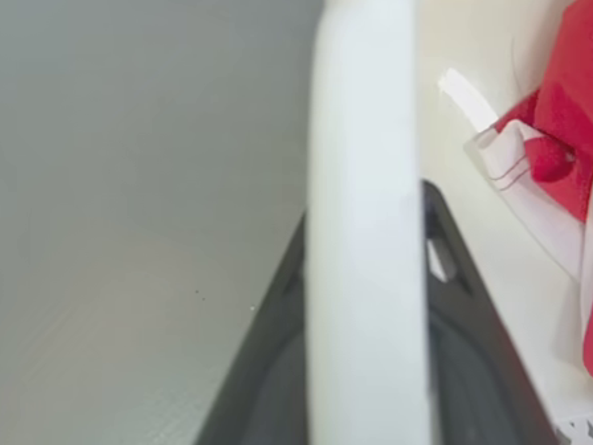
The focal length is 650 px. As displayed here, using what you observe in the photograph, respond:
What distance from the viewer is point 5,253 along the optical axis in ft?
0.754

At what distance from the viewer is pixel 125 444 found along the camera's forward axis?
23.9cm

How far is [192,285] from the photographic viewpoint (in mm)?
233

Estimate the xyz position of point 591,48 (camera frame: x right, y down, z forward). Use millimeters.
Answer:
(76, -45, 157)

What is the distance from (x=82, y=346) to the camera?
9.29 inches

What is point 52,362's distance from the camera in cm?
23.6

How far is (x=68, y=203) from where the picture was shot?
229 millimetres

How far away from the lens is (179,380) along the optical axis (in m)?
0.235

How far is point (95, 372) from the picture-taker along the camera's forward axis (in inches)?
9.32

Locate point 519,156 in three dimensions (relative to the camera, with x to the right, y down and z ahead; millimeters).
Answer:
(66, -20, 186)

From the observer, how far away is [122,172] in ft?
0.751
